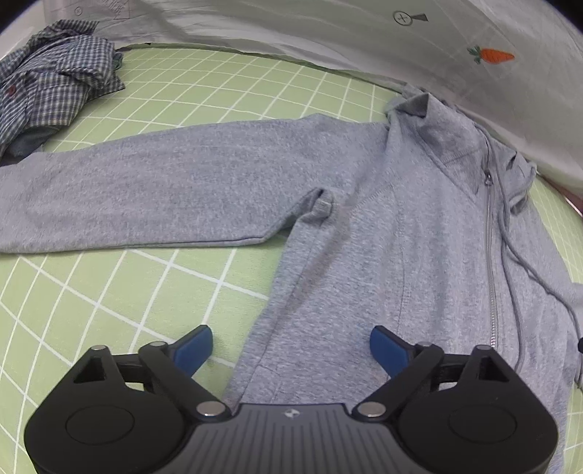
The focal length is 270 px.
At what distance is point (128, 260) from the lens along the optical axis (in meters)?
0.168

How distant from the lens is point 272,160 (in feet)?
0.743

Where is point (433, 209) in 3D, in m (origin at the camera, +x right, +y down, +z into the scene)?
(0.128, -0.053, 0.219)

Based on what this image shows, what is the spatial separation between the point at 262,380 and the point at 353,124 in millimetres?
272

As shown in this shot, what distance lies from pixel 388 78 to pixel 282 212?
32.5 cm

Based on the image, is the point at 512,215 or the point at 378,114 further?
the point at 378,114

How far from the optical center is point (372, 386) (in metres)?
0.145

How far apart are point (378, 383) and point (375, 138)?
23.3 cm

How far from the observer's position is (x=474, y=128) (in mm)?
235

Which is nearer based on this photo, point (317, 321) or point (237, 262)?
point (317, 321)

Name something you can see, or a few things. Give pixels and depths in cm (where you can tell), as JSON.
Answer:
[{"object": "green grid mat", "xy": [109, 292], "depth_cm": 15.7}, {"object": "crumpled blue checked shirt", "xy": [54, 80]}, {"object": "white printed sheet", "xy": [364, 36]}, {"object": "grey zip hoodie", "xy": [364, 226], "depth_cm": 19.2}, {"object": "drawstring", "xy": [524, 262], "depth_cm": 20.9}]

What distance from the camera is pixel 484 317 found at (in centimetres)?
17.7

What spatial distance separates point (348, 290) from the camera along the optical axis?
0.169 metres

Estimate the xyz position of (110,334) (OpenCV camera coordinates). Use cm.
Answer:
(-11.6, 4.2, 14.5)

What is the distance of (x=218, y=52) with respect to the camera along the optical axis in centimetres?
34.0

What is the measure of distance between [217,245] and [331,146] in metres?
0.152

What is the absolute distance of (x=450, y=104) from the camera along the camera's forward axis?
322 mm

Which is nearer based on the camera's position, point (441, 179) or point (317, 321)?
point (317, 321)
